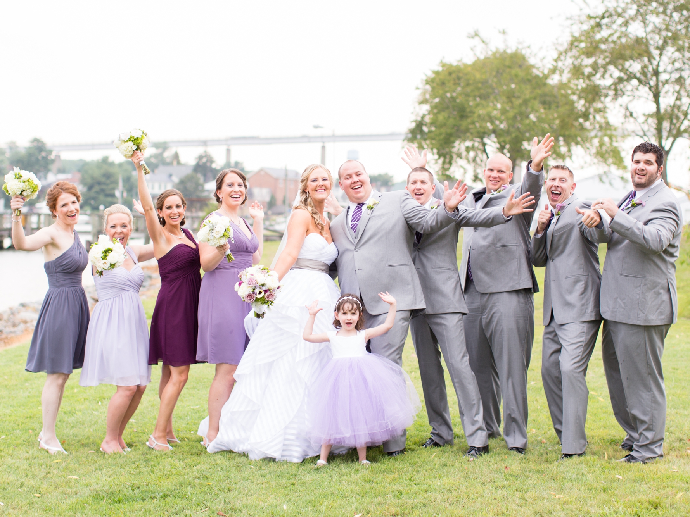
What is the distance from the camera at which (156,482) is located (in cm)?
478

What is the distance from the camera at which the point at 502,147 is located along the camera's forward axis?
28950 millimetres

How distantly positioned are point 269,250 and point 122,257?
3392cm

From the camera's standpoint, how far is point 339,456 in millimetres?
5340

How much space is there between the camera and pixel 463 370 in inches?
211

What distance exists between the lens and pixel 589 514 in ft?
13.2

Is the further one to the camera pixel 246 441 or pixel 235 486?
pixel 246 441

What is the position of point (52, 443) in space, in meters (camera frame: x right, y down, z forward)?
(-2.62, 1.66, 5.67)

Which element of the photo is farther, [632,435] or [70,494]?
[632,435]

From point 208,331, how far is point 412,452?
2096mm

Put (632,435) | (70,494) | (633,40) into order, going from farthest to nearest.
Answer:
1. (633,40)
2. (632,435)
3. (70,494)

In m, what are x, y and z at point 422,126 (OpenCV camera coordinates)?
(4.06, -6.94, 33.45)

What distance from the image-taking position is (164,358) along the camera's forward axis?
580 centimetres

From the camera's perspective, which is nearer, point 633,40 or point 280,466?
point 280,466

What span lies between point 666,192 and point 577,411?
1.88 meters

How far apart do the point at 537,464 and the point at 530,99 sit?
24.8 meters

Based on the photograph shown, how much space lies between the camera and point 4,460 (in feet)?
17.6

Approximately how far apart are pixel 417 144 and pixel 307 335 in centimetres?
2917

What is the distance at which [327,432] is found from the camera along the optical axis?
500cm

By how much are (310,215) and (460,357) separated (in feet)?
5.93

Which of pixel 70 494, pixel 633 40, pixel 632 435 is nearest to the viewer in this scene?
pixel 70 494

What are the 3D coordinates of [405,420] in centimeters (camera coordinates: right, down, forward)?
(49, 130, 509)

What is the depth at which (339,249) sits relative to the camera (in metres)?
5.77
